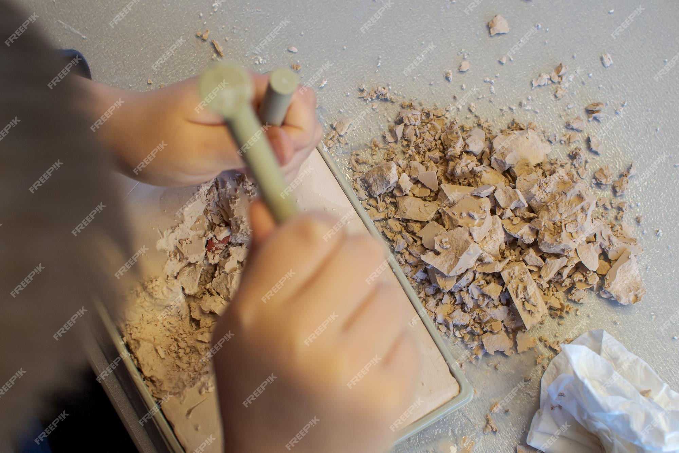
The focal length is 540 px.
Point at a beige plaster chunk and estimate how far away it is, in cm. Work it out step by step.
Location: (524, 294)
Endpoints: (511, 263), (537, 323)
Size in the image = √((537 − 511)² + (323 − 263)²) = 65 px
Physical size ≈ 3.2 cm
Distance from the camera = focal length × physical size / size in the image = 540 × 3.2 / 65 = 26.6 cm
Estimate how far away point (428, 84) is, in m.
0.30
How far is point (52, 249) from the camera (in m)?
0.12
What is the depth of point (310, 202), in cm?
24.4
